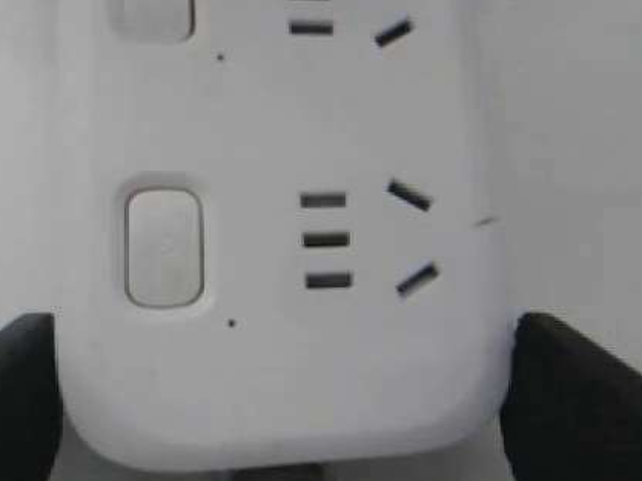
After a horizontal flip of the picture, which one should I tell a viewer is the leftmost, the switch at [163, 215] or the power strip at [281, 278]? the power strip
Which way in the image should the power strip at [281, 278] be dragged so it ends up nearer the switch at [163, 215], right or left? left
